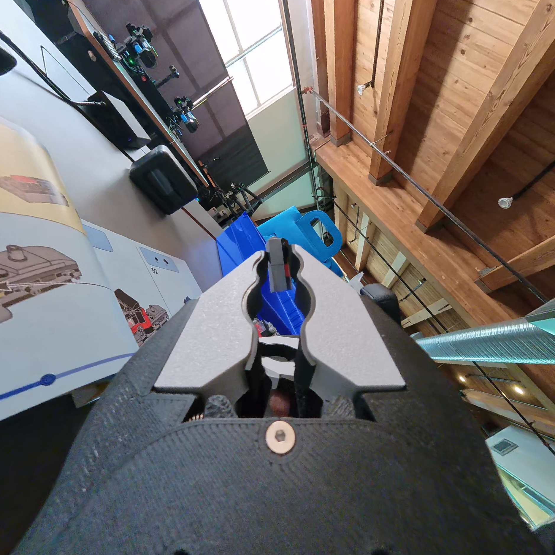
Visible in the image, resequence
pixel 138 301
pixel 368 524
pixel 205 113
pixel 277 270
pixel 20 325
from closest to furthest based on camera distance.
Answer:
pixel 368 524 → pixel 20 325 → pixel 277 270 → pixel 138 301 → pixel 205 113

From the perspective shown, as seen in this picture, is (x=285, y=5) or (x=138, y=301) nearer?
(x=138, y=301)

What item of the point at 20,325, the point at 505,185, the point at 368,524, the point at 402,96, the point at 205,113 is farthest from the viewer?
the point at 205,113

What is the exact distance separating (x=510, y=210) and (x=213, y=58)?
405.7cm

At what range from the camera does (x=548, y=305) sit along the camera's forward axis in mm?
1872

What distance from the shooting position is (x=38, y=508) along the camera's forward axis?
0.078m

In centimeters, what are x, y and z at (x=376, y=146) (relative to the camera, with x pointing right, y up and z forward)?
(135.7, 179.8, 326.5)

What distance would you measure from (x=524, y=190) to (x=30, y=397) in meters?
3.544

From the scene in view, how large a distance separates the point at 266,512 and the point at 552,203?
3.540m

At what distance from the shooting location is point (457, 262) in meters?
3.625

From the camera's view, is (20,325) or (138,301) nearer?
(20,325)

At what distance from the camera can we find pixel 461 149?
8.073ft

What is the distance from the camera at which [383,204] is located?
4204 mm

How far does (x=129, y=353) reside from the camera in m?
0.095

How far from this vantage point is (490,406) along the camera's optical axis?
4755 mm

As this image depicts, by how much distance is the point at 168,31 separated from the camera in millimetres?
2641

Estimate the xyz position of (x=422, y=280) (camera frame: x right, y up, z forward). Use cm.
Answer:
(300.3, -7.1, 493.6)

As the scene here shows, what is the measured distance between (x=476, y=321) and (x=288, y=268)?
4307mm

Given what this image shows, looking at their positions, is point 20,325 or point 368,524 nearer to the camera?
point 368,524

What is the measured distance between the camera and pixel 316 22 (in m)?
3.265

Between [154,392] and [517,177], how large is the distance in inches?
140.98

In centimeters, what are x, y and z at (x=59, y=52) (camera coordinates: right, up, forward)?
(-32.3, 33.3, 35.5)

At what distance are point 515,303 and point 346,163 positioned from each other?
351.2 cm
